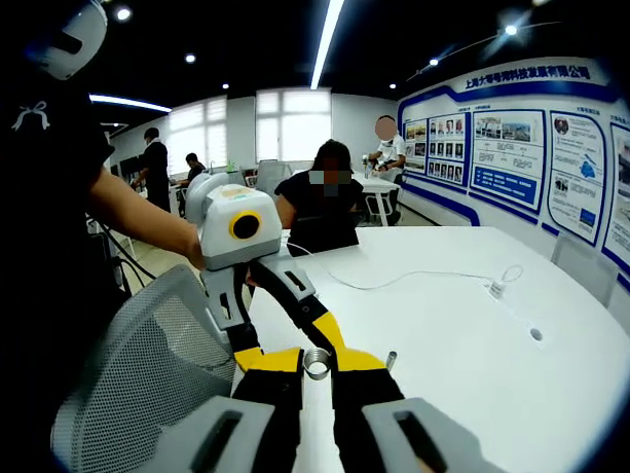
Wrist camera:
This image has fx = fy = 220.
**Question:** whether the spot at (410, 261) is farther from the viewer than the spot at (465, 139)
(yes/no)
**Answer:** No.

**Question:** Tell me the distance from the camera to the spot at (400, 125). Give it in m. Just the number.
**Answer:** 4.04

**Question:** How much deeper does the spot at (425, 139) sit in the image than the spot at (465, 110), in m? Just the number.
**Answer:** 1.15

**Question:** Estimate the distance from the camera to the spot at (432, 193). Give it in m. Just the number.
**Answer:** 3.29

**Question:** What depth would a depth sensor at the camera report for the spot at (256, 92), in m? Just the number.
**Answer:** 3.81

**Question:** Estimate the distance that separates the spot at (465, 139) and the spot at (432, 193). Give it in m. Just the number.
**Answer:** 1.23

